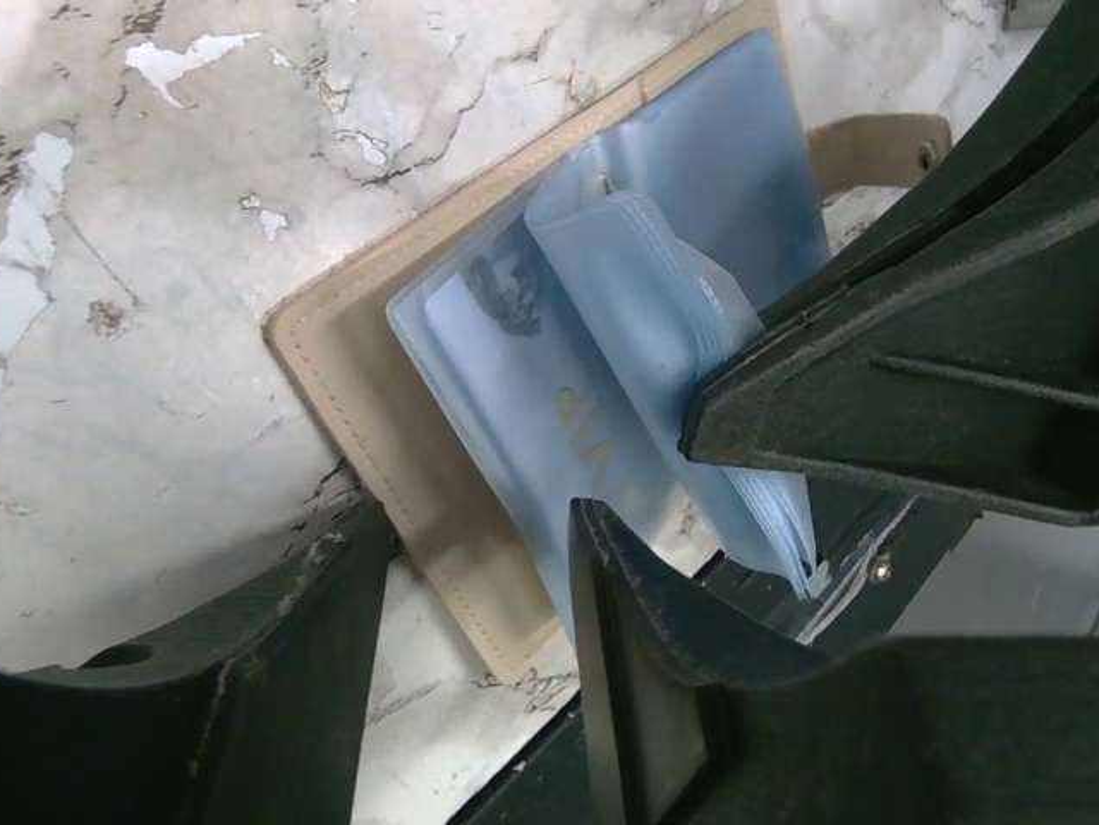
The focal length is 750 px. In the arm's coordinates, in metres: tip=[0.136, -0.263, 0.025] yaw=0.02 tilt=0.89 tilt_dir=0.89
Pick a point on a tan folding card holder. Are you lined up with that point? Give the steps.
Tan folding card holder: at (330, 339)
Where the gripper would land, going straight down: (440, 496)
Error right in the image ≈ -0.023 m
Error up in the image ≈ 0.035 m
Image right, in the arm's axes = (cos(yaw), sin(yaw)) = (cos(0.02), sin(0.02)) = (1.000, 0.020)
Image up, in the arm's axes = (-sin(yaw), cos(yaw)) = (-0.020, 1.000)
Move = error right * image right + error up * image up = -0.023 * (1.000, 0.020) + 0.035 * (-0.020, 1.000) = (-0.024, 0.035) m
Target = tip + move = (0.136, -0.263) + (-0.024, 0.035) = (0.112, -0.228) m
Distance to move = sqrt((-0.024)^2 + 0.035^2) = 0.042 m
Lined up (within 0.02 m)? 0.042 >= 0.02, so no
